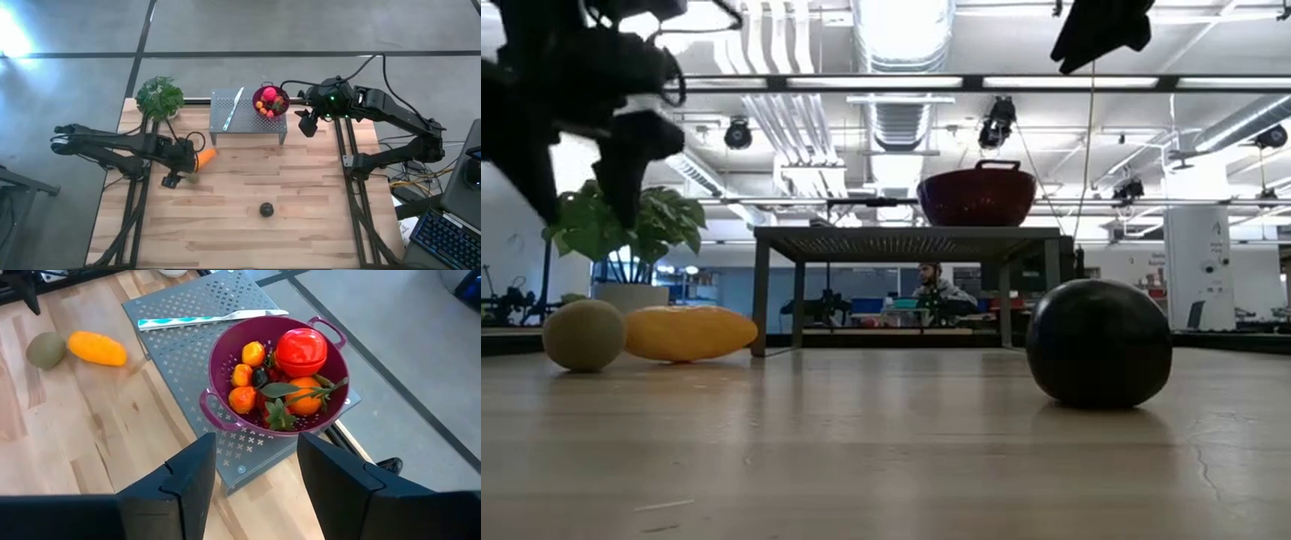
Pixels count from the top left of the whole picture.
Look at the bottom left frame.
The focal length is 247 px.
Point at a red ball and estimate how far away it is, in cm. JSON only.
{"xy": [303, 348], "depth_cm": 25.2}
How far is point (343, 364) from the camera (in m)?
0.269
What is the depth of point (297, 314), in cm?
178.6
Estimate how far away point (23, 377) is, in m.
0.454
